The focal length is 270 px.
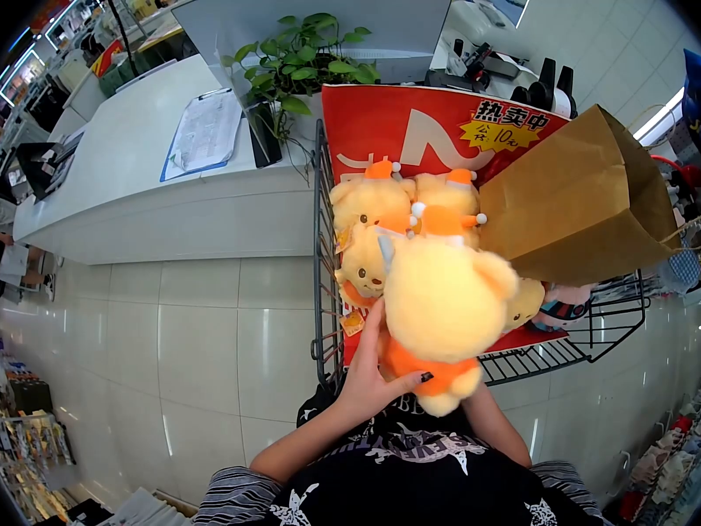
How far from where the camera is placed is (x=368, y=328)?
28.9 centimetres

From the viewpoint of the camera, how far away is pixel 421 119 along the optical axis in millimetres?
336

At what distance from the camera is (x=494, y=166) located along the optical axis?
408 mm

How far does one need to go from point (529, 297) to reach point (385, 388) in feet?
1.153

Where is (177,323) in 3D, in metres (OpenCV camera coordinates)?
(-1.046, 0.351, 1.353)

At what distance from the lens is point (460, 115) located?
321 mm

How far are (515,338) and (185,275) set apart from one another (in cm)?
165.0

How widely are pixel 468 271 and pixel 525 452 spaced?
13.92 inches

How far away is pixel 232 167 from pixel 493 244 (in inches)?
21.48

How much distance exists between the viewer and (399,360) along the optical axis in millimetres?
277

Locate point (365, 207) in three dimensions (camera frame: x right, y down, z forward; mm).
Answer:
(25, -97, 463)

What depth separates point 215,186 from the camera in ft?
4.151

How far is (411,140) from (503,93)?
53.6 cm

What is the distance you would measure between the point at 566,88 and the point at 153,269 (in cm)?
214.5

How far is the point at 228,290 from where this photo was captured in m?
1.388

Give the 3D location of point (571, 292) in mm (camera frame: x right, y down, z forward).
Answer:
(461, 55, 423)

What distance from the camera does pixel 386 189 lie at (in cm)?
45.4

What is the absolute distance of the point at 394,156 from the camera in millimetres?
432
